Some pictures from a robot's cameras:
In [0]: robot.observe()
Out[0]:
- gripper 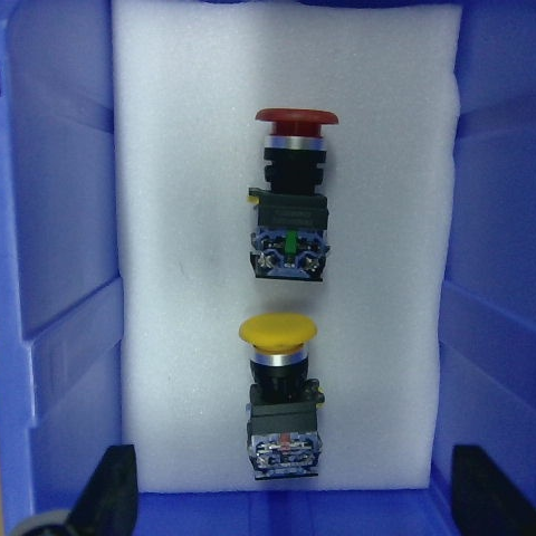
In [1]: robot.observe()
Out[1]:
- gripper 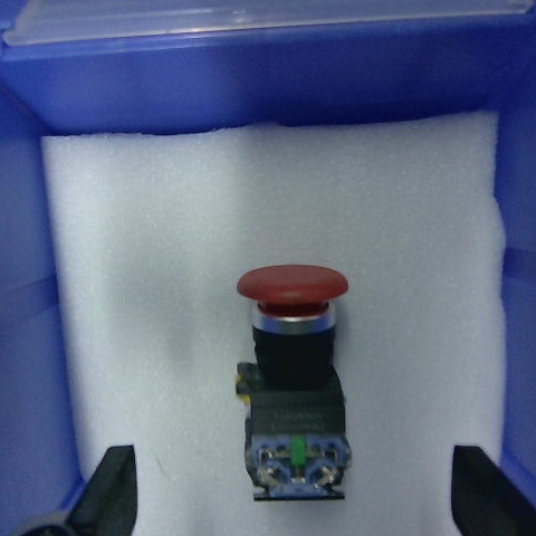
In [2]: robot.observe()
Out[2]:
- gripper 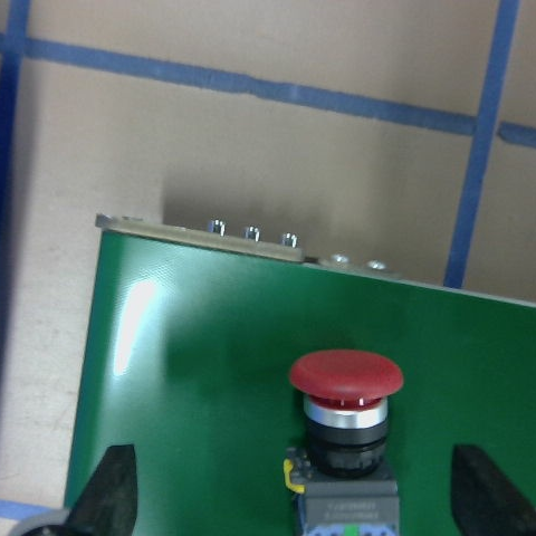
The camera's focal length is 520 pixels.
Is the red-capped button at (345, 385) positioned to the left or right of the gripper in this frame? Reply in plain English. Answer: Right.
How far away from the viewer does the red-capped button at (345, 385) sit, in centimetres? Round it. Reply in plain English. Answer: The camera is 19 centimetres from the red-capped button at (345, 385).
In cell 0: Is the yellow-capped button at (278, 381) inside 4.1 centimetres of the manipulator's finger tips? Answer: no
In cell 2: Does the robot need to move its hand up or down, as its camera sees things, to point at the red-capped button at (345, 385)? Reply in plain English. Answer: Direction: up.
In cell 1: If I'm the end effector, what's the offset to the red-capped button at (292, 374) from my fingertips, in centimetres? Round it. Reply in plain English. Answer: I'd say 0 centimetres to the left, 2 centimetres up and 2 centimetres forward.
